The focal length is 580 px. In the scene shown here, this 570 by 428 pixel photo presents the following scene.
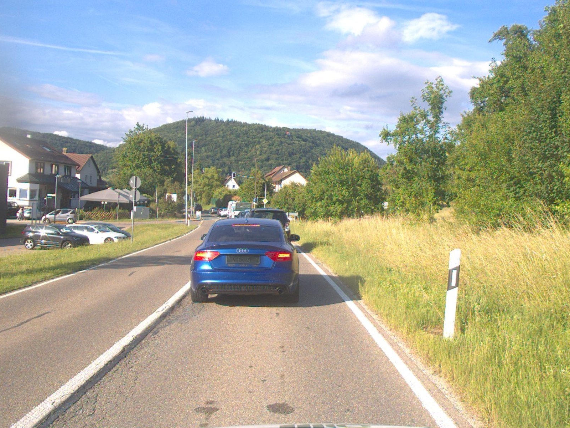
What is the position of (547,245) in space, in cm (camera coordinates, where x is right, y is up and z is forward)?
(445, -51, 967)

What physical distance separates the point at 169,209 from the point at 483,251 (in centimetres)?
7142

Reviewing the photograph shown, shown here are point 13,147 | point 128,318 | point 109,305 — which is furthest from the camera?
point 13,147

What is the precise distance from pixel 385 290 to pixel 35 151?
250 feet

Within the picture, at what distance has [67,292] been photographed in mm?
10677

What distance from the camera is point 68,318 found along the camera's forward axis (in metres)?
8.12

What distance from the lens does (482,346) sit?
5898mm

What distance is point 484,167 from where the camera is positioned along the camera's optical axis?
56.1 ft

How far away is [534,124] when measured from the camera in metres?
13.9

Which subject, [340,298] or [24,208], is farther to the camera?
[24,208]

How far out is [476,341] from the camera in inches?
241

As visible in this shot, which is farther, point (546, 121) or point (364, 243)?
point (364, 243)

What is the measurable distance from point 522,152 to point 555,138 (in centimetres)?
308

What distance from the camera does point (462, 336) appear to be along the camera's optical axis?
662cm

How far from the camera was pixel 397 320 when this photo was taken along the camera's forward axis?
776 cm

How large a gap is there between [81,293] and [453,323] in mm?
6828

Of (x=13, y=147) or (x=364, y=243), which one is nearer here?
(x=364, y=243)

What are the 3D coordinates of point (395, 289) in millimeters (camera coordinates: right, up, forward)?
(1940, -1256, 10055)

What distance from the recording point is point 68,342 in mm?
6732

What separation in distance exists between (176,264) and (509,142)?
10401 mm

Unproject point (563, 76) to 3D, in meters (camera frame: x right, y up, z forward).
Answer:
(6.91, 3.26, 14.16)

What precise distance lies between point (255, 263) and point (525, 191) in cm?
1129

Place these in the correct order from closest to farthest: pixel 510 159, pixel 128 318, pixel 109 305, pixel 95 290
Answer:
pixel 128 318 → pixel 109 305 → pixel 95 290 → pixel 510 159
